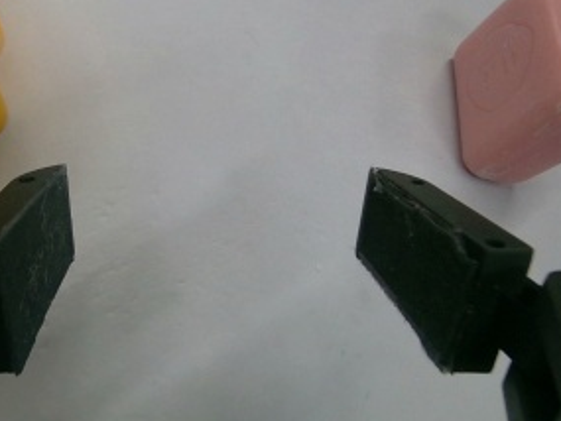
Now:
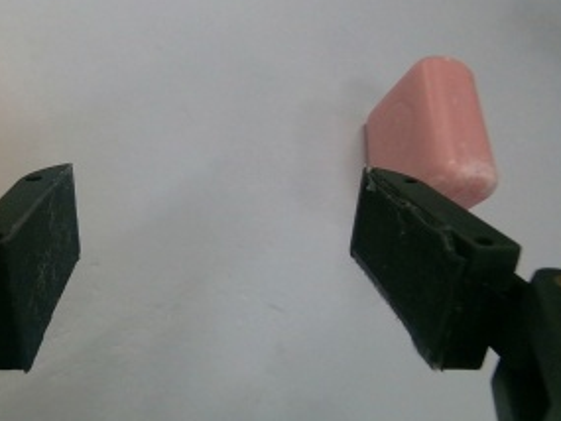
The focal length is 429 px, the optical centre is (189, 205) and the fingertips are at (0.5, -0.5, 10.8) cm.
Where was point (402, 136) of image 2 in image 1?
[513, 61]
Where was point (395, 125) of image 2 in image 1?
[501, 51]
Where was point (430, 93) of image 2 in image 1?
[553, 8]
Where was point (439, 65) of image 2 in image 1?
out of view
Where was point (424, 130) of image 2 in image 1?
[547, 50]
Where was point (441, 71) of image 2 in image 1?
out of view
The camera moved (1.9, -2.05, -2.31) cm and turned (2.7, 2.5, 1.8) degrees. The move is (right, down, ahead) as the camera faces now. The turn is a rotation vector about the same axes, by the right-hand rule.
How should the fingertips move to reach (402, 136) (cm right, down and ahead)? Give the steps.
Match in image 1: (513, 61)
Lens distortion: small
Corrected for the turn = (513, 61) rotated by (-2.7, -2.5, -1.8) degrees = (476, 78)
Shift in x = 476 - 402 = 74 px
Pixels from centre = 476 - 189 = 287 px
Depth = (focal length * move right - pixels from centre * move ahead) / shift = (429 * 1.9 - 287 * (-2.31)) / 74 = (815.1 - (-662.97)) / 74 = 1478.07 / 74 = 20.0 cm
Right of the camera = (x - centre x) * depth / focal length = (402 - 189) * 20.0 / 429 = 9.9 cm
Down from the camera = (y - centre y) * depth / focal length = (136 - 205) * 20.0 / 429 = -3.2 cm
Offset = (right, down, depth) - fingertips = (9.9, -3.2, 20.0) - (0.5, -0.5, 10.8) = (9.4, -2.7, 9.2) cm
Between the fingers? no
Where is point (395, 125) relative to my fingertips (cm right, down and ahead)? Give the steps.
Match in image 1: (501, 51)
Lens distortion: small
Corrected for the turn = (501, 51) rotated by (-2.7, -2.5, -1.8) degrees = (464, 69)
Shift in x = 464 - 395 = 69 px
Pixels from centre = 464 - 189 = 275 px
Depth = (focal length * move right - pixels from centre * move ahead) / shift = (429 * 1.9 - 275 * (-2.31)) / 69 = (815.1 - (-635.25)) / 69 = 1450.35 / 69 = 21.0 cm
Right of the camera = (x - centre x) * depth / focal length = (395 - 189) * 21.0 / 429 = 10.1 cm
Down from the camera = (y - centre y) * depth / focal length = (125 - 205) * 21.0 / 429 = -3.9 cm
Offset = (right, down, depth) - fingertips = (10.1, -3.9, 21.0) - (0.5, -0.5, 10.8) = (9.6, -3.4, 10.2) cm
Between the fingers? no
